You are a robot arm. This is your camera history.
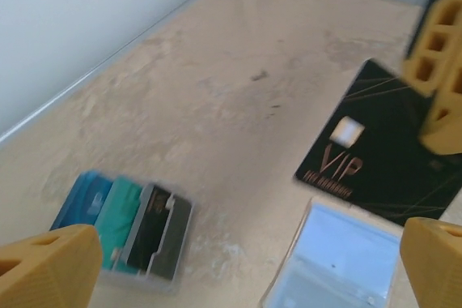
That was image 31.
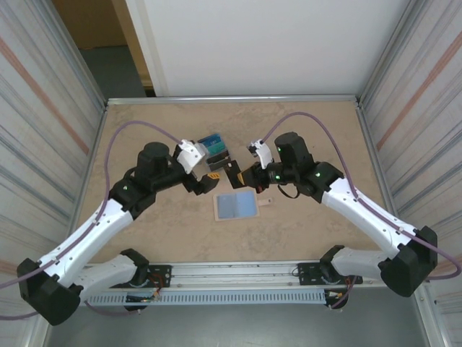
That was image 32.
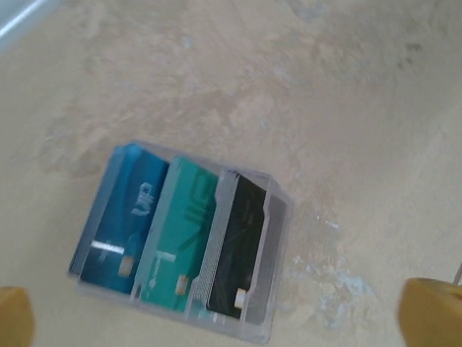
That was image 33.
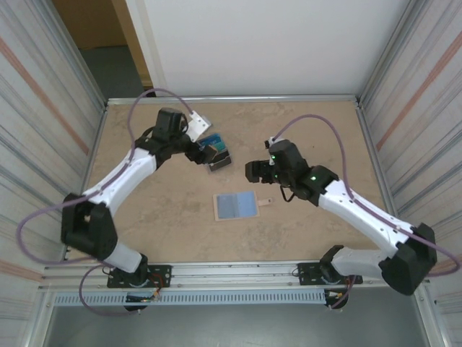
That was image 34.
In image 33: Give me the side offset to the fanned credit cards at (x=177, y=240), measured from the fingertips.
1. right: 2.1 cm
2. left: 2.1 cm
2

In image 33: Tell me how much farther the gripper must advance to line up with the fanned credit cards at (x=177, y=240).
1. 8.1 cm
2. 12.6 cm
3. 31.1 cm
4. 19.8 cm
2

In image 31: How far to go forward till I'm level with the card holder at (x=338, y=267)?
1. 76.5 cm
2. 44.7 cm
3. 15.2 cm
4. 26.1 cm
3

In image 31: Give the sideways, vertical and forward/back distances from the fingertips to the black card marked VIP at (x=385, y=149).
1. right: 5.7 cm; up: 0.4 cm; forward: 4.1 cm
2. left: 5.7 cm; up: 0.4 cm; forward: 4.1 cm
1

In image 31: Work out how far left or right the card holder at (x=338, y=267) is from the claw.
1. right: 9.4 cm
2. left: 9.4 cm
1

